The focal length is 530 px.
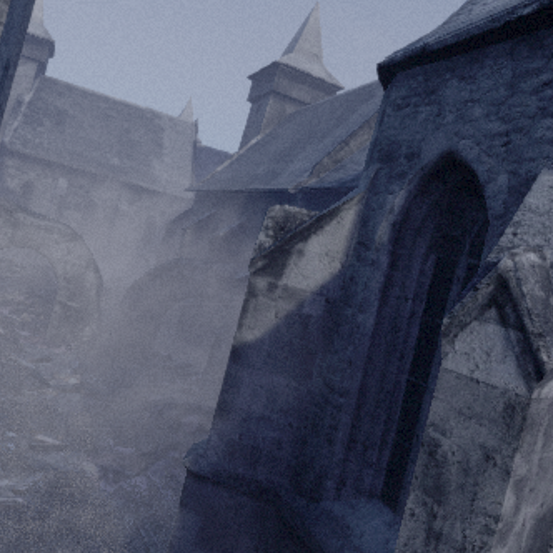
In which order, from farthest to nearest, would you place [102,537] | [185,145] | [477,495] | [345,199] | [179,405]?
[185,145] → [179,405] → [102,537] → [345,199] → [477,495]

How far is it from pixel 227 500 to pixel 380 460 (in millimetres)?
1864

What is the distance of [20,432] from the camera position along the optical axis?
10616mm

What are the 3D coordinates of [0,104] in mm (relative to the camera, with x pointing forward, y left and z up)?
(10554, 6043, 3778)

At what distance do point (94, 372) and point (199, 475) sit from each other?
9.94m

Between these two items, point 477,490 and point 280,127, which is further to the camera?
point 280,127

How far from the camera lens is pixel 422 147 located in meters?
5.73

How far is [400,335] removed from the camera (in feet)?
19.7

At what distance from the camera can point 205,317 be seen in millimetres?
21304

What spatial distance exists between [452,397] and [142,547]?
22.5ft

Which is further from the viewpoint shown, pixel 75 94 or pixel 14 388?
pixel 75 94

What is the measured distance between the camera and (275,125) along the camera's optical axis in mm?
30200

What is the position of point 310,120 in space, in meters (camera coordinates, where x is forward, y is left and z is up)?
(25.06, -1.49, 7.43)

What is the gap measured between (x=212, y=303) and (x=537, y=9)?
17.7 metres

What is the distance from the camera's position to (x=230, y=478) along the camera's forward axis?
652 cm

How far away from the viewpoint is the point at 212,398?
54.4 ft

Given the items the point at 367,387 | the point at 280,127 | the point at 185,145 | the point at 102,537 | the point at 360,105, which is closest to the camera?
the point at 367,387

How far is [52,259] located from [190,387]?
20.9ft

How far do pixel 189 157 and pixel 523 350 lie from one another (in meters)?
37.8

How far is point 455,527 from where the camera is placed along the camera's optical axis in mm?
3463

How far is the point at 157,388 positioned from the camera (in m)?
15.0

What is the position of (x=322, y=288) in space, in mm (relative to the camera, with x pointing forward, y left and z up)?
(6482, -487, -112)

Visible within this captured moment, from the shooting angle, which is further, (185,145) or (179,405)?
(185,145)
